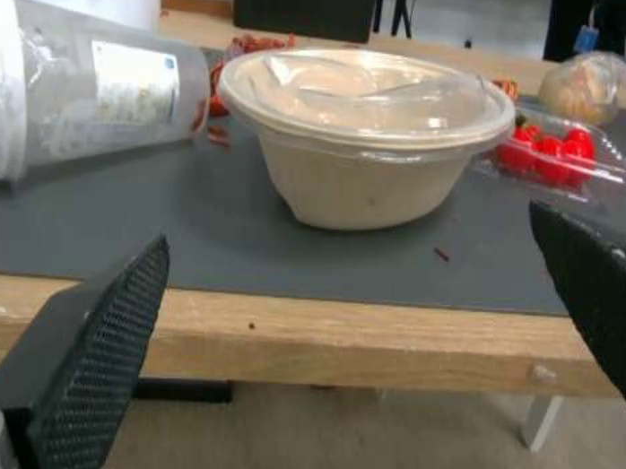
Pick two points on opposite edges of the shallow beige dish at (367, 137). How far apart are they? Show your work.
True span ≈ 12.8 cm
Edges: (367, 51), (367, 229)
Span in the image = 229 - 51 = 178 px
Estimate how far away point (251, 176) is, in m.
0.330
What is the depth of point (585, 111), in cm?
52.1
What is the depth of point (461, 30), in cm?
293.7
